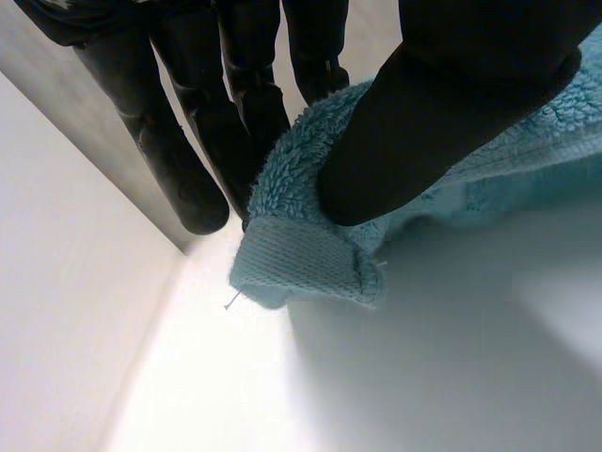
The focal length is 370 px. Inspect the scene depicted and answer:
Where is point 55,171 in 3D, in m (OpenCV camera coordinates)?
(-0.315, -0.073, 0.467)

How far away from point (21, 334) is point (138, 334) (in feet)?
0.405

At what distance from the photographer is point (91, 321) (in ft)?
1.188

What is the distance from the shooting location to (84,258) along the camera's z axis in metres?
0.411

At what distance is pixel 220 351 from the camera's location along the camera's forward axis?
28.5 centimetres

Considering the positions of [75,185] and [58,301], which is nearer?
[58,301]

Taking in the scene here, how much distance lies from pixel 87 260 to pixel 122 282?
0.160 ft

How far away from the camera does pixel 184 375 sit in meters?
0.295

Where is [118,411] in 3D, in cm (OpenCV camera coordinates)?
(-16.0, 15.9, 31.9)

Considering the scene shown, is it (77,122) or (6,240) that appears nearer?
(6,240)

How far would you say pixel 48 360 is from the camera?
0.299 meters

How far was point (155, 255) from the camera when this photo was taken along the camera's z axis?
1.796 ft

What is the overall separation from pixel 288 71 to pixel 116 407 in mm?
484

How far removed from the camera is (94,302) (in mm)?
380

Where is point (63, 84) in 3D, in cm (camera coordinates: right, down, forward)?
(-34.6, -21.0, 53.1)

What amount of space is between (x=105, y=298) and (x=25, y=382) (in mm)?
132

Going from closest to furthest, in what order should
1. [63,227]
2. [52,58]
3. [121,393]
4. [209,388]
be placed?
[209,388]
[121,393]
[63,227]
[52,58]

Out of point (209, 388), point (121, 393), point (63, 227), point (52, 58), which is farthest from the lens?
point (52, 58)

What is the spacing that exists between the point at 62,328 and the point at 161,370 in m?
0.096

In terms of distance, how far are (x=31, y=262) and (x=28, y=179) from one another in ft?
0.411

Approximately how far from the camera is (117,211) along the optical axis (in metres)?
0.537

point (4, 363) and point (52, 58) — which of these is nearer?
point (4, 363)

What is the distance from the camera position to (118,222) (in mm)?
518
